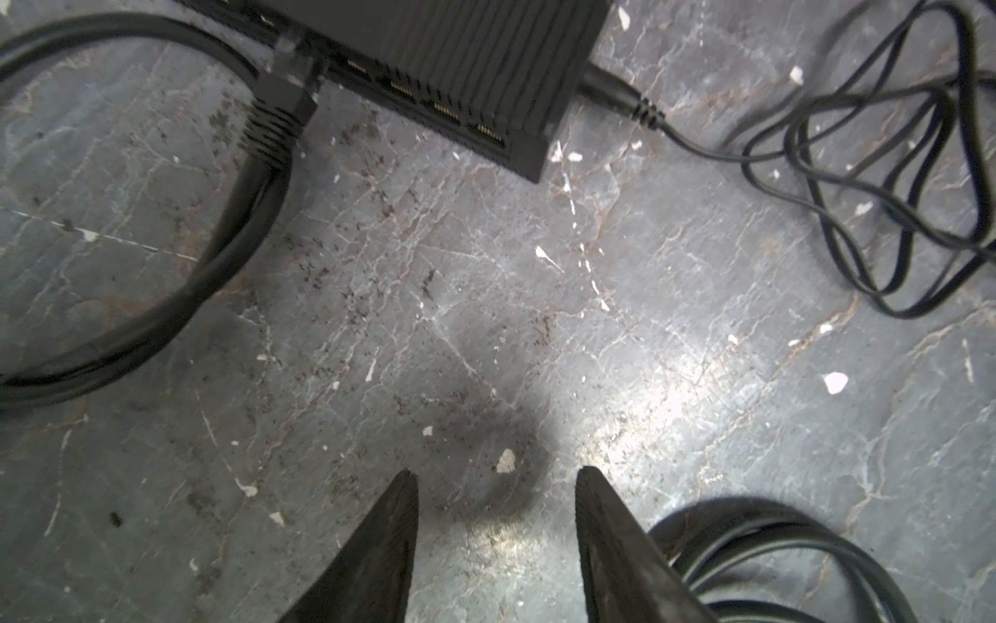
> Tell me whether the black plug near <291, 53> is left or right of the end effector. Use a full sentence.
The lateral correction needed for the black plug near <291, 53> is to the left.
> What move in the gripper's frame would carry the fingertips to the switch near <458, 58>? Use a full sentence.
The gripper should go 0.9 cm left, 9.8 cm up and 4.5 cm forward.
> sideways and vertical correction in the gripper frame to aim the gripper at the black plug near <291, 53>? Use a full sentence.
It's 5.6 cm left and 10.0 cm up in the gripper's frame.
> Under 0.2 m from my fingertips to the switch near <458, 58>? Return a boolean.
true
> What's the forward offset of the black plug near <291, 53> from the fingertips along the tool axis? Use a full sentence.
Along the gripper's pointing direction, the black plug near <291, 53> lies ahead of the fingertips by 5.4 cm.
